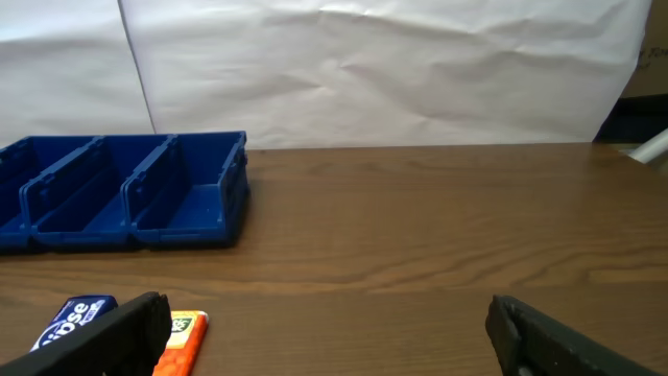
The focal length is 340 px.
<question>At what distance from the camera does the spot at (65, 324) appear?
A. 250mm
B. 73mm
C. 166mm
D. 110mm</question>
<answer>A</answer>
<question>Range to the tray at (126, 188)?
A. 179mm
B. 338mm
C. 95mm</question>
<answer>B</answer>
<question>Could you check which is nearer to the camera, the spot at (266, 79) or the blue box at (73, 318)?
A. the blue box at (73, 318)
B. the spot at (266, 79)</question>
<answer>A</answer>
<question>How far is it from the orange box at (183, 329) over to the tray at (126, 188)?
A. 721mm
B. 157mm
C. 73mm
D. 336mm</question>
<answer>B</answer>
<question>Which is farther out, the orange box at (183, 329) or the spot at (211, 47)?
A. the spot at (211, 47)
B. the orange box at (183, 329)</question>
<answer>A</answer>
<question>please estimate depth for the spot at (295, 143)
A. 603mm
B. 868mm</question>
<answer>A</answer>
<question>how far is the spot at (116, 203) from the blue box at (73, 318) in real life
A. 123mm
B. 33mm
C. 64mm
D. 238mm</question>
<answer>D</answer>
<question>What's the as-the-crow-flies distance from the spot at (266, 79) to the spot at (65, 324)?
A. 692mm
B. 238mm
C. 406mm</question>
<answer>C</answer>
